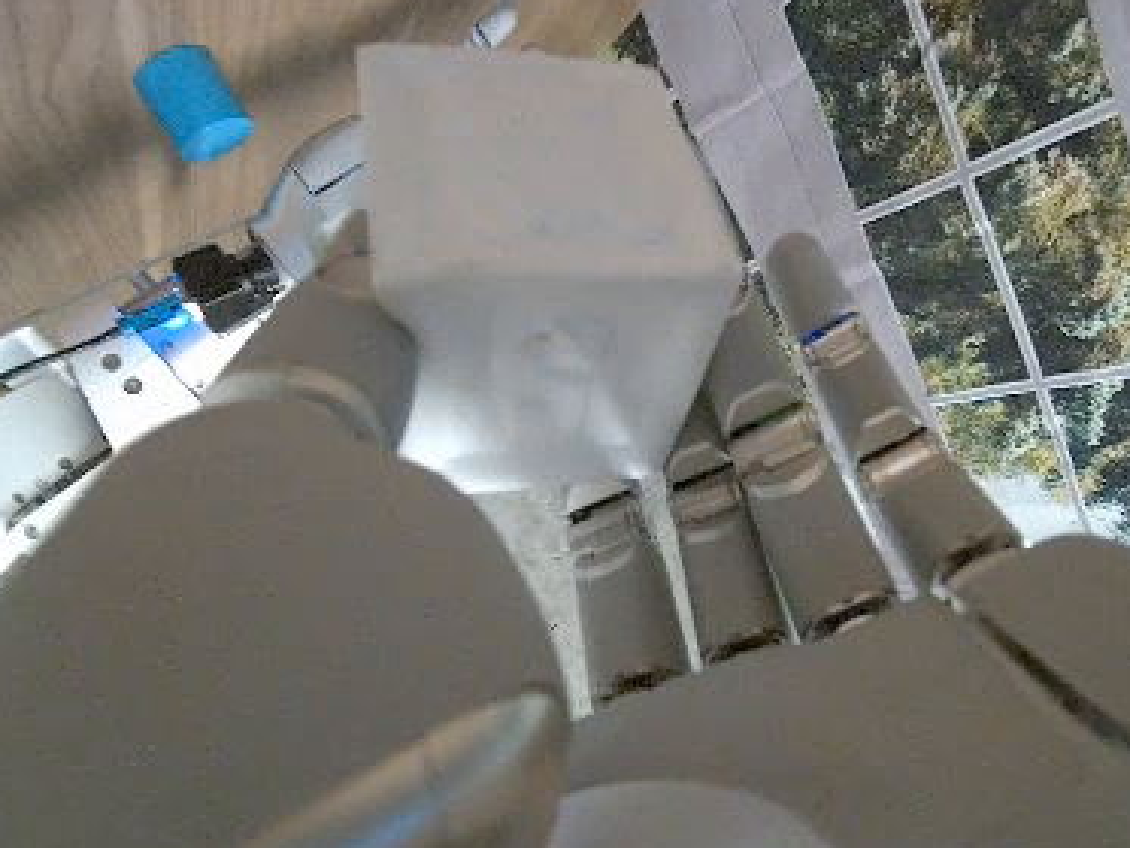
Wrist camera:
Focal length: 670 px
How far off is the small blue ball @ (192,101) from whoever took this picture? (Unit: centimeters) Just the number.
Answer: 33.6
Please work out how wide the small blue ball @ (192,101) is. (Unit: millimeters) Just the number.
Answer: 38
